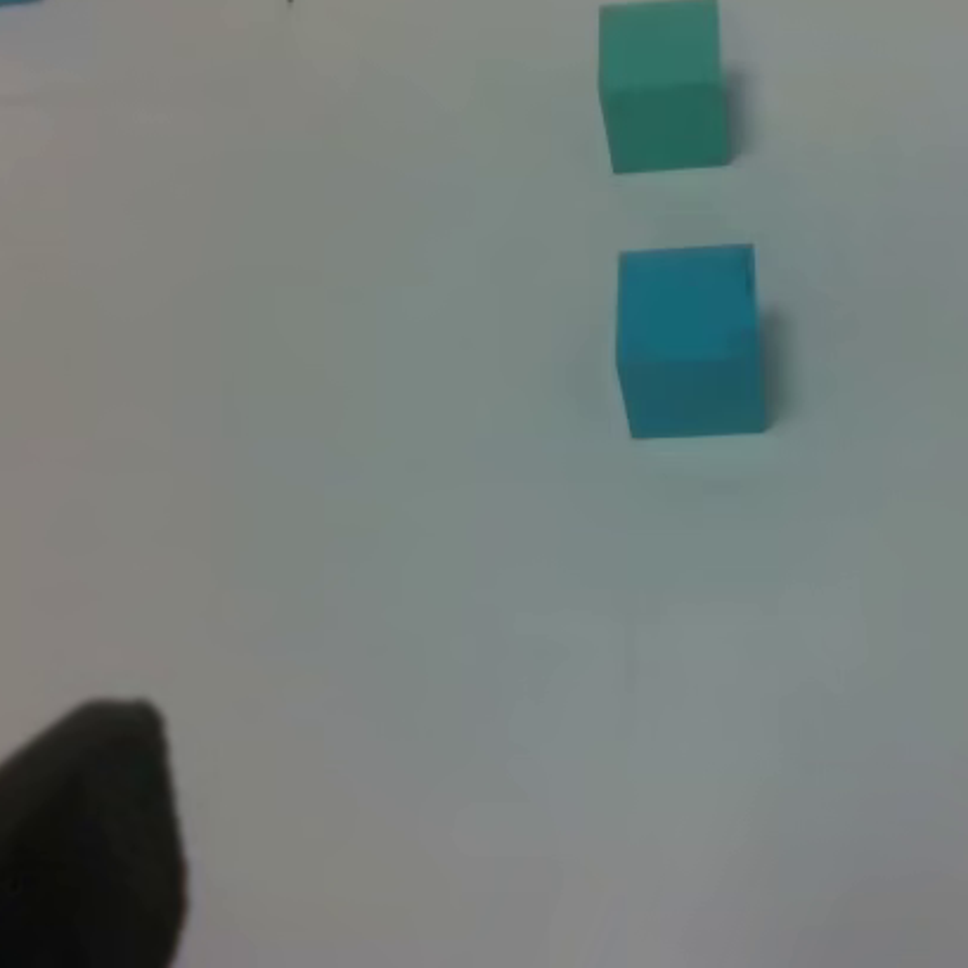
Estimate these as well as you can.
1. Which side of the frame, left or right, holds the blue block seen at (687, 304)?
Right.
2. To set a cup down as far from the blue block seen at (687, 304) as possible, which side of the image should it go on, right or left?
Left.
